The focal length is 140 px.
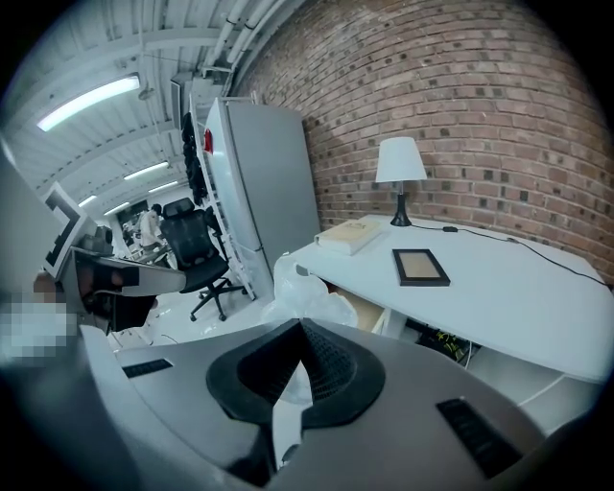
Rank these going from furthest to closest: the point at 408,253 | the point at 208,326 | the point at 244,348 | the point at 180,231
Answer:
the point at 180,231 → the point at 208,326 → the point at 408,253 → the point at 244,348

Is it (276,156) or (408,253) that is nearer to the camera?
(408,253)

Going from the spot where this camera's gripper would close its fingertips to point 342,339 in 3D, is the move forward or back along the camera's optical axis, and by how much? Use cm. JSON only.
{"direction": "back", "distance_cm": 3.1}

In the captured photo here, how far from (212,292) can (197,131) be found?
1.476 meters

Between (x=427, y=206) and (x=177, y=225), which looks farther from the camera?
(x=177, y=225)

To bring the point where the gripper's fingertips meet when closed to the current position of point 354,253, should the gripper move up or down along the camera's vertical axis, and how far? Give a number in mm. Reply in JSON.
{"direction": "up", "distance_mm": 30}

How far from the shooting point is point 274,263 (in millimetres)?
908

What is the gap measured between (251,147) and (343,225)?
63.3cm

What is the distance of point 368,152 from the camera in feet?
2.260

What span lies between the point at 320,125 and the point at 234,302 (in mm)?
1764

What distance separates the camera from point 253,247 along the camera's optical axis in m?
0.800

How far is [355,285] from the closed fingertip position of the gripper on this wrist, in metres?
0.255

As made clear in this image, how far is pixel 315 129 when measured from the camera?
0.855m

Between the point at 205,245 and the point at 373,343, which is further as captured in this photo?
the point at 205,245

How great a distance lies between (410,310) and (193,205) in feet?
6.115

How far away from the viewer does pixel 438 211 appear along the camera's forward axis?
550 millimetres

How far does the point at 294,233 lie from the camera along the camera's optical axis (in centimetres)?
97.0

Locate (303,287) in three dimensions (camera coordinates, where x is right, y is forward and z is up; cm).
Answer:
(-0.2, 11.9, -3.4)

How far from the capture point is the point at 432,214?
580 mm

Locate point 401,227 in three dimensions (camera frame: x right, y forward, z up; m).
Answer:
(0.418, 0.569, 0.082)

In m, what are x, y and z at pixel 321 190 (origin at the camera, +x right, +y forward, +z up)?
(0.119, 1.050, 0.423)

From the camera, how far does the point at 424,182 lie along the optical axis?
0.552m

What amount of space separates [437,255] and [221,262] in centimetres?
159.5

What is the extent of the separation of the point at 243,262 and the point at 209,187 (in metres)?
0.669

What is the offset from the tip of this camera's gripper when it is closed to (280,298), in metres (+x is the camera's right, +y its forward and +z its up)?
(-0.015, 0.015, 0.007)

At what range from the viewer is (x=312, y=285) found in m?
0.120

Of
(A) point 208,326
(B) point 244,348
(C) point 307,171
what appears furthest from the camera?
(A) point 208,326
